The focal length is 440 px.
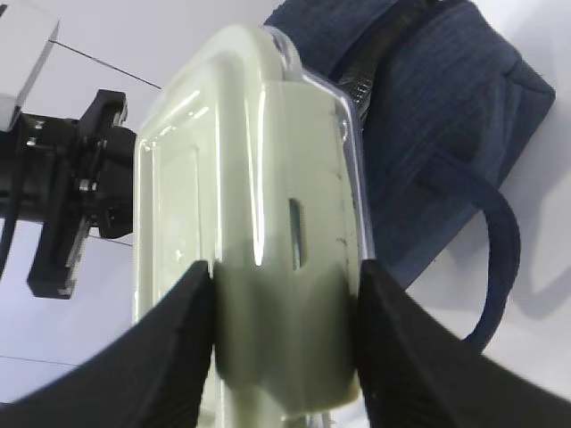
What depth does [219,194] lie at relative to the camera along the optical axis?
0.110 metres

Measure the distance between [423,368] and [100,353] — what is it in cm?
5.5

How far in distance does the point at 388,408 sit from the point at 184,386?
4.0 cm

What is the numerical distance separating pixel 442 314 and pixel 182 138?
0.273 metres

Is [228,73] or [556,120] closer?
[228,73]

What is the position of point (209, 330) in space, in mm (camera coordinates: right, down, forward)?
(-18, 31, 104)

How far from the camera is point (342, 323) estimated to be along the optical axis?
4.08 inches

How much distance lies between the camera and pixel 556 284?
0.930 ft

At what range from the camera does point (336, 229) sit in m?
0.108

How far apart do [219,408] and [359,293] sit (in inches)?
1.71

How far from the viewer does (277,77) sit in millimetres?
110

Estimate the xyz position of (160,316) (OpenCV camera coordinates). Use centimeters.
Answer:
(-2.6, 2.4, 9.0)

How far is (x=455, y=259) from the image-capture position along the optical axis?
1.136ft

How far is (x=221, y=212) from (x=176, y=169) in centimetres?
4.9

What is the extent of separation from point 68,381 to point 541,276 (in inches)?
11.91

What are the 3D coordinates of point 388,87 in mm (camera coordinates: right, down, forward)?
(50, -54, 217)

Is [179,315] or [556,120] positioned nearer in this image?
[179,315]

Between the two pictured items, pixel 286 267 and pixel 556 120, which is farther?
pixel 556 120

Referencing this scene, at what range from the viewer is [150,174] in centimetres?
17.4

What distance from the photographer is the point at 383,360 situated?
9.0 centimetres

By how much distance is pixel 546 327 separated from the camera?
281mm
